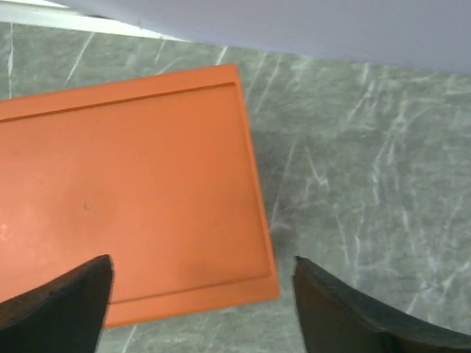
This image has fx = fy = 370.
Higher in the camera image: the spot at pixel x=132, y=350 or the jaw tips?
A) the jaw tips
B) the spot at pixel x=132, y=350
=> A
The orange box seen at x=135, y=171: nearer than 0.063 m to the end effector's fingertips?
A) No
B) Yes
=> A
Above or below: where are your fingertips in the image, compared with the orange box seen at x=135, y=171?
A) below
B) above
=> A
